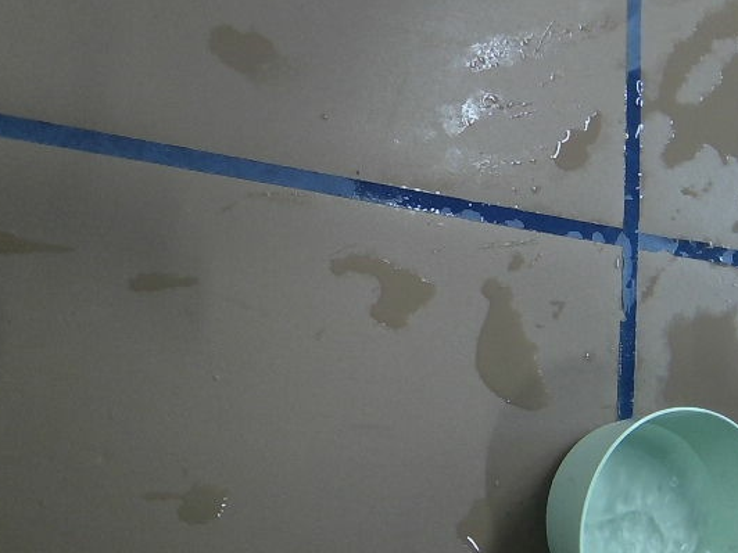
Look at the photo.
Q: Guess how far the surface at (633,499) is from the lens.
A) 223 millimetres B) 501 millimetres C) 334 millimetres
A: C
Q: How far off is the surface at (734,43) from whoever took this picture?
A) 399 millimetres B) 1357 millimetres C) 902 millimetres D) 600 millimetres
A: A
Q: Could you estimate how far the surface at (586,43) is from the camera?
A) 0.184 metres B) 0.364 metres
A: B
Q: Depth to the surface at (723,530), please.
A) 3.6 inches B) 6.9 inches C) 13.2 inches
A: C
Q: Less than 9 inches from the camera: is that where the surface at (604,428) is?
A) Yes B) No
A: B
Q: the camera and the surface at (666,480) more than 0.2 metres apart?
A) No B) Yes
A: B
